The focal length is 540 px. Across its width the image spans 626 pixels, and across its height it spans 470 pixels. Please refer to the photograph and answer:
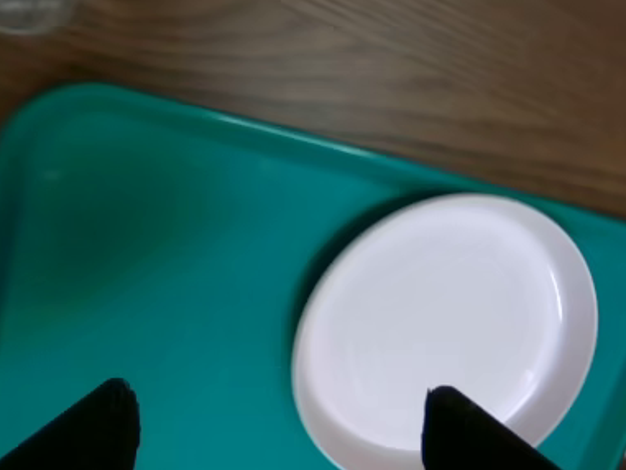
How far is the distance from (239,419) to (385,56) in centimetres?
22.0

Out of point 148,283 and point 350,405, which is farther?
point 350,405

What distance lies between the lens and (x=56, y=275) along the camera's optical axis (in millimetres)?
266

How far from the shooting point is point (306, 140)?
0.265 m

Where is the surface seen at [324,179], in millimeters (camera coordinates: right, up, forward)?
(6, 29, 284)

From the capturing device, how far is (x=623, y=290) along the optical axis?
350 mm

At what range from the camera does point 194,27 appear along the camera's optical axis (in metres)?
0.252

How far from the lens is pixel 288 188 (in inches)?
11.07

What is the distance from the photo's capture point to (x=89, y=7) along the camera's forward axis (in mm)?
239

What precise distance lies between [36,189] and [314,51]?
0.154m

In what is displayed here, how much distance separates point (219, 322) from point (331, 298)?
0.207 ft

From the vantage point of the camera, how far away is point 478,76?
0.292 metres

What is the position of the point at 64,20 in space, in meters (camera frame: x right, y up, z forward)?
(-0.115, 0.100, 0.238)

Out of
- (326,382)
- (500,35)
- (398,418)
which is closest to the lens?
(500,35)

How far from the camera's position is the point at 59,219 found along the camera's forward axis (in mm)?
259

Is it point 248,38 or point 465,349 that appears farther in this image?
point 465,349

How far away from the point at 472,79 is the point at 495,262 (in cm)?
10.6

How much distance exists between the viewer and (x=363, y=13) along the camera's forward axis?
269mm

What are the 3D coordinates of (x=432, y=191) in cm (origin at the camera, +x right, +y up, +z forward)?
(6.6, 2.4, 29.8)

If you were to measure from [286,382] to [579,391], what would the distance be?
0.624ft

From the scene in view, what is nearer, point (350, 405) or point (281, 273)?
point (281, 273)

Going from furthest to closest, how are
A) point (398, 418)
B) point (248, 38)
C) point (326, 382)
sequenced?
point (398, 418), point (326, 382), point (248, 38)

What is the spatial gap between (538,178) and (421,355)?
12.5cm
